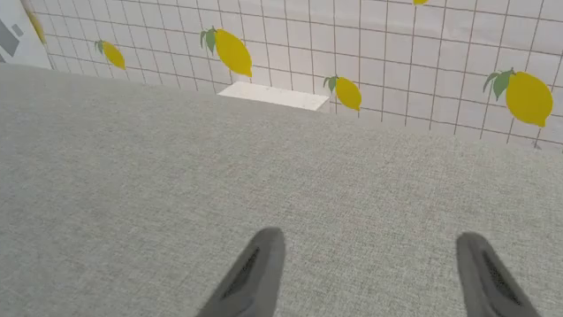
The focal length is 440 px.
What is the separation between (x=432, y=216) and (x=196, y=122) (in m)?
0.19

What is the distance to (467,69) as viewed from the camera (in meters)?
0.73

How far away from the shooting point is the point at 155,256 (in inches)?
8.07

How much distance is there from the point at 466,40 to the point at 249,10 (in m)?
0.42

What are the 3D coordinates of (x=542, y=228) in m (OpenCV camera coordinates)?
(0.130, 0.034, 0.197)

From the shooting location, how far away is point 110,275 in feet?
0.65

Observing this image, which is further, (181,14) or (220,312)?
(181,14)

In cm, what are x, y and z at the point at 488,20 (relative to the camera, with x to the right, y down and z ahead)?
(33.3, -22.4, 68.0)

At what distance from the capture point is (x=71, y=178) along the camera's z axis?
0.879ft

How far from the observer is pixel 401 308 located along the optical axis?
0.16 meters

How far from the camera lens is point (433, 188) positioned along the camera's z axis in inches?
9.26

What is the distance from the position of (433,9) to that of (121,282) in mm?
684

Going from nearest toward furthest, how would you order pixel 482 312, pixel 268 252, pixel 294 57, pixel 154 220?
pixel 482 312 → pixel 268 252 → pixel 154 220 → pixel 294 57

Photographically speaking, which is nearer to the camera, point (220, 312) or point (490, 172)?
point (220, 312)

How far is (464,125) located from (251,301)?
0.78 metres

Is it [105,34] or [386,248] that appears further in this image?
[105,34]

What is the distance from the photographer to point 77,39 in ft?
3.84

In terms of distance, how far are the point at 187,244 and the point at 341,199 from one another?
8.0 centimetres

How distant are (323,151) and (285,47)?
65.4cm

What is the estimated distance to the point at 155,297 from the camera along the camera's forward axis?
0.600 ft

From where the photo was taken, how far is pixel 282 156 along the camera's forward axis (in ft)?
0.90

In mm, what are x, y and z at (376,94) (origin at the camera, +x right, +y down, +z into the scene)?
(185, -125, 846)

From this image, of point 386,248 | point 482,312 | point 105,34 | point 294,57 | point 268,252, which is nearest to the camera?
point 482,312
